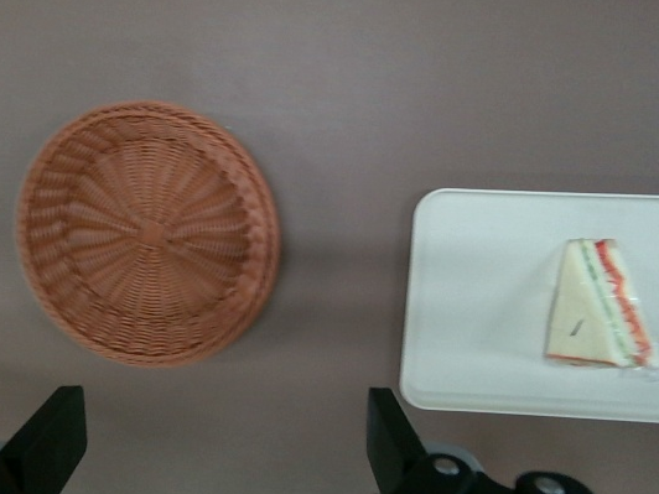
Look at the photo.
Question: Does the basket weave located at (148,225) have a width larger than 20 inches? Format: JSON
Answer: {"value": false}

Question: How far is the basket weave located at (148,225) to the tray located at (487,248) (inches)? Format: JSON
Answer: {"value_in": 15.3}

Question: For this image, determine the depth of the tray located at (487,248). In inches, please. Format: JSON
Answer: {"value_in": 21.4}

